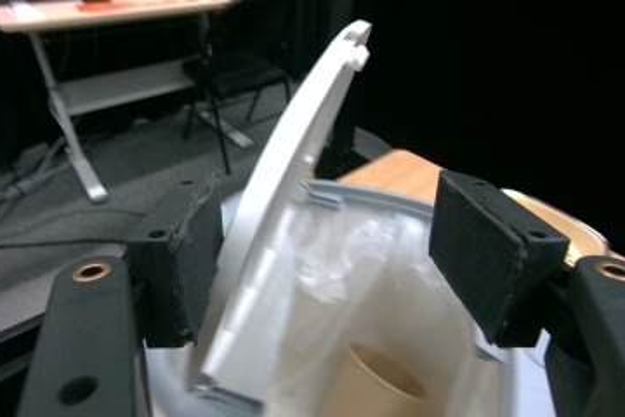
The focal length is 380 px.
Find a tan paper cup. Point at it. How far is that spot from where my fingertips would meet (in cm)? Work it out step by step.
Where the fingertips would meet: pixel (335, 215), depth ≈ 11.2 cm
Tan paper cup: pixel (377, 390), depth ≈ 30.3 cm
Ahead = object depth − fingertip depth = 30.3 − 11.2 = 19.1 cm
Right of the fingertips ≈ 5.1 cm
Down from the fingertips ≈ 14.4 cm
Total distance = √(ahead² + right² + down²) = √(19.1² + 5.1² + 14.4²) = 24.5 cm
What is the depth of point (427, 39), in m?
1.281
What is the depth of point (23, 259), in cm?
140.9
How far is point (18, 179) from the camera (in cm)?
176.5
